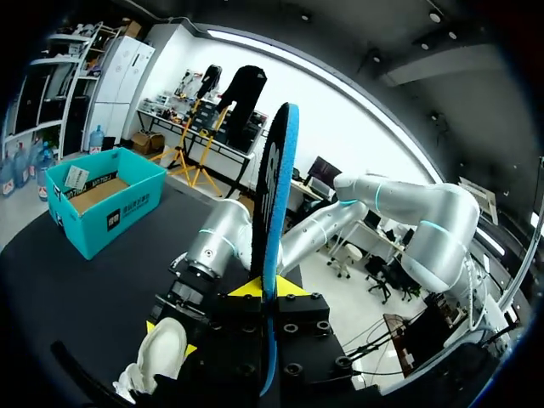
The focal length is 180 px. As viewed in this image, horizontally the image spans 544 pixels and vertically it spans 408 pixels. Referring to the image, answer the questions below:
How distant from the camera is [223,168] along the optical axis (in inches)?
121.98

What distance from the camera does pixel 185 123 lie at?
2.395 meters

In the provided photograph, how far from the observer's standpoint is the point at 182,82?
245.4 cm

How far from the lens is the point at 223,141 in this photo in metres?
2.507

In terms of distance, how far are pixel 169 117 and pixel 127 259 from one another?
2850mm

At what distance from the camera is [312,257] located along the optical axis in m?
2.576

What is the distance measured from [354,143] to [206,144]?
264.9cm

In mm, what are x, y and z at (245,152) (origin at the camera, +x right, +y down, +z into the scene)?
(-375, -827, 2556)

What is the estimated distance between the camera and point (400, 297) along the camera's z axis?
2797 mm

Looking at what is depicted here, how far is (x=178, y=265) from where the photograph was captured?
35.1 centimetres

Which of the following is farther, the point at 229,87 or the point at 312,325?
the point at 229,87

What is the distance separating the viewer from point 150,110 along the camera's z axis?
7.530 ft

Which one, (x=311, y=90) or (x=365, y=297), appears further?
(x=311, y=90)

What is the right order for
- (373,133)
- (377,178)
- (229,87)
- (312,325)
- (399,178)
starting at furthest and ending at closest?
(399,178), (373,133), (229,87), (377,178), (312,325)

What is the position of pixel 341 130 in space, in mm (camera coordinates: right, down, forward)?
(1231, -1357, 2747)

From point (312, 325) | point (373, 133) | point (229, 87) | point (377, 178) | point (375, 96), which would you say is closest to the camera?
point (312, 325)

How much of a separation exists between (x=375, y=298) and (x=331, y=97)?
3492mm

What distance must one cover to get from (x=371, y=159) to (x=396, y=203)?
314.7 centimetres

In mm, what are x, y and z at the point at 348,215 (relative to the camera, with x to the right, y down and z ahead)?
(249, 22, 534)

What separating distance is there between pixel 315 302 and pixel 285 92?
10.462 feet

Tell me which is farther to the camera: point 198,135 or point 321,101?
point 321,101

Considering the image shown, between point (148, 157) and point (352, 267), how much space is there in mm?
4132

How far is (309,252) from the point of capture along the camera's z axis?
19.04 inches
